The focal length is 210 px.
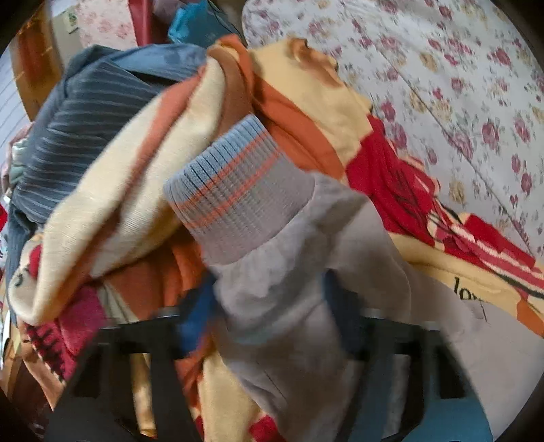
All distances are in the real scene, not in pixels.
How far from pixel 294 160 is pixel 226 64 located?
0.324ft

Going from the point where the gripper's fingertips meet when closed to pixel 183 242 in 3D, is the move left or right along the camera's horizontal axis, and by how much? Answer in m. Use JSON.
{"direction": "left", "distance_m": 0.052}

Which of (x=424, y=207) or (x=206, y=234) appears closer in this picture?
(x=206, y=234)

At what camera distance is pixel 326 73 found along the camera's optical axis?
0.165 meters

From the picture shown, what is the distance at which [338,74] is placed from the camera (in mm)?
221

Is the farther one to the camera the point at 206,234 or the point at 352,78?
the point at 352,78

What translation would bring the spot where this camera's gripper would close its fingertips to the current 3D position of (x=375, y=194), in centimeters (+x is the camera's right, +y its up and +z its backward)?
(9.4, 5.9, -3.6)

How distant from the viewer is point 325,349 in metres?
0.101

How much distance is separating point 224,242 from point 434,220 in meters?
0.188

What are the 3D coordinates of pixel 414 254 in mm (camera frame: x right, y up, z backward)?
(126, -28, -149)

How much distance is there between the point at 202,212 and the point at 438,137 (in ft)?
0.793

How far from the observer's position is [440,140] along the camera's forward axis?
0.158 meters

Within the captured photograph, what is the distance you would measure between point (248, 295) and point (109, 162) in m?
0.108

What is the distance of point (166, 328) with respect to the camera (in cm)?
6.3

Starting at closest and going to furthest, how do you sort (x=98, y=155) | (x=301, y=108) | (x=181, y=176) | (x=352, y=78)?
(x=181, y=176)
(x=98, y=155)
(x=301, y=108)
(x=352, y=78)

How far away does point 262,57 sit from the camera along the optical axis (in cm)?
16.0

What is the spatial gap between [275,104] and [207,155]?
105mm

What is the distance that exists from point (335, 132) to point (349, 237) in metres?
0.089

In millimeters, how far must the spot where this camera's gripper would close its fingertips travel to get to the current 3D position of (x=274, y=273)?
39

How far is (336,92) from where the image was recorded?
0.160m

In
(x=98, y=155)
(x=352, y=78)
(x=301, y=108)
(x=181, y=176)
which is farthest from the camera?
(x=352, y=78)

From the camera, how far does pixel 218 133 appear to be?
117mm

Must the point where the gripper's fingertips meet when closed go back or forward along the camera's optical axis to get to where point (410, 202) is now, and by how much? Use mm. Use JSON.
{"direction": "forward", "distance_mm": 33}

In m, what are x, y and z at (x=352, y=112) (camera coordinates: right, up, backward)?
(0.076, 0.100, -0.161)

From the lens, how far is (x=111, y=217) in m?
0.088

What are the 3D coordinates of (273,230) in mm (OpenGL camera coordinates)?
(2, -3, -95)

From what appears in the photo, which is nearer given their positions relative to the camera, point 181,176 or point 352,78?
point 181,176
